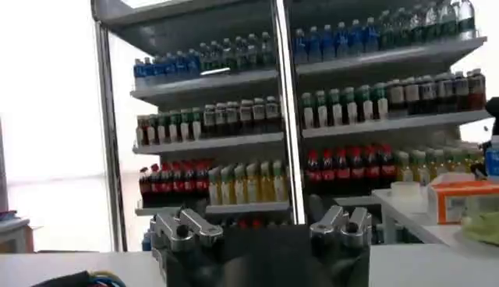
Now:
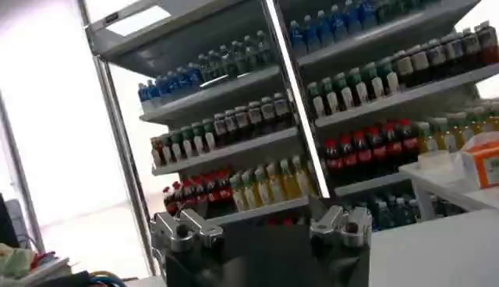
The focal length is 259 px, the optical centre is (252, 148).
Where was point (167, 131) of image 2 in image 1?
[155, 111]
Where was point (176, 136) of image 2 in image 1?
[164, 118]
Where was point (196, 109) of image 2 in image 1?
[188, 96]
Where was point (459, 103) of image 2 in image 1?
[441, 140]
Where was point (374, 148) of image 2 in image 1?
[353, 168]
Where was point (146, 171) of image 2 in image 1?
[126, 148]
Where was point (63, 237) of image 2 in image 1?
[28, 199]
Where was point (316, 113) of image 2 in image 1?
[304, 123]
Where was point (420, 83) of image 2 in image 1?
[408, 115]
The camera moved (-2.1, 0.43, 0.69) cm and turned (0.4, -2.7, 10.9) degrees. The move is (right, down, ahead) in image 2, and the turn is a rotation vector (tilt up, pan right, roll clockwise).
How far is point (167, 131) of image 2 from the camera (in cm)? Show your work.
In image 1: (155, 111)
Lens distortion: small
With the camera's turn undone = (155, 111) rotated by (-0.4, 2.7, -10.9) degrees = (164, 131)
Parallax in x = 164 - 167 = -3 px, too small to triangulate
Depth ≈ 216.6 cm
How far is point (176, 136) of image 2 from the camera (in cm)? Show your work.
In image 1: (164, 118)
Lens distortion: small
With the camera's turn undone = (164, 118) rotated by (-0.4, 2.7, -10.9) degrees = (174, 136)
Parallax in x = 174 - 176 = -2 px, too small to triangulate
Depth ≈ 156.8 cm
